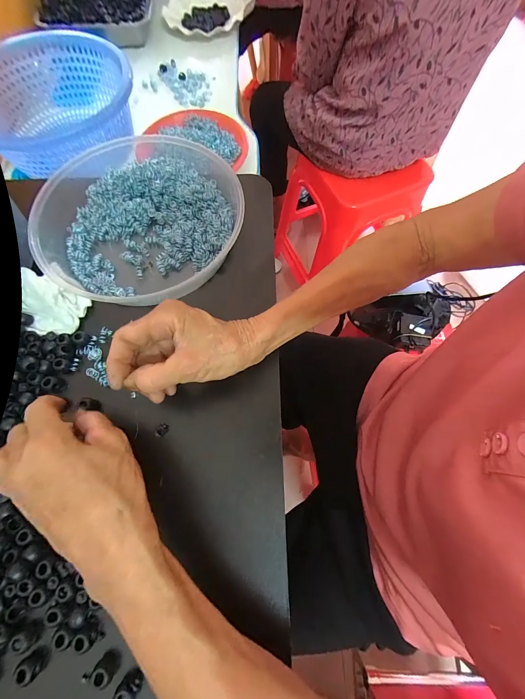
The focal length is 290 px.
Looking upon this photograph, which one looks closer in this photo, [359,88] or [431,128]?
[359,88]

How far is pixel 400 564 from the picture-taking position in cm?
31.2

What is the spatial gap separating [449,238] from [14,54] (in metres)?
0.78

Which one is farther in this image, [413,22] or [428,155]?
[428,155]

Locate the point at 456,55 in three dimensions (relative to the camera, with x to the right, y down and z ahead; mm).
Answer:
(333, -507, 492)

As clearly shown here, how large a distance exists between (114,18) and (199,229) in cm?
70.5

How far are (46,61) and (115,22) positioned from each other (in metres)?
0.23

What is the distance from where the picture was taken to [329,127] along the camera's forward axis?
2.108 feet

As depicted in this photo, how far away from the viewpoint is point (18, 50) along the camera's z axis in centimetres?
50.6

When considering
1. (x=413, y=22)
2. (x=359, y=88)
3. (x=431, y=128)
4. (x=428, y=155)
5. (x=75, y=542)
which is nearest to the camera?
(x=75, y=542)

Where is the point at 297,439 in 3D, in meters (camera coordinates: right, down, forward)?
(0.085, 0.216, 0.688)

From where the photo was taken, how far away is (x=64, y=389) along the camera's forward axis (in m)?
0.29

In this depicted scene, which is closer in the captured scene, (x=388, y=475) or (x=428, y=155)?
(x=388, y=475)

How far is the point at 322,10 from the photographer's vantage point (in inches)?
19.33

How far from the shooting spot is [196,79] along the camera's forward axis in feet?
2.05

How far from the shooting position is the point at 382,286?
298 mm

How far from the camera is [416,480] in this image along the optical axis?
0.27 metres

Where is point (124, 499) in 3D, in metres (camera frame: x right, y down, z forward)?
(-0.086, 0.094, 0.178)

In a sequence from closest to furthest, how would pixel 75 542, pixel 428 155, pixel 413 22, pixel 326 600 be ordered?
pixel 75 542 < pixel 326 600 < pixel 413 22 < pixel 428 155

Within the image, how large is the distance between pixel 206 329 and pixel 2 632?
0.27 meters

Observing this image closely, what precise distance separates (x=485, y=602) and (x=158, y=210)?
44.9cm

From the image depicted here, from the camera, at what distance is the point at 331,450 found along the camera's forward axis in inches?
19.43

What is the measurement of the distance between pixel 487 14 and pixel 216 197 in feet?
1.74
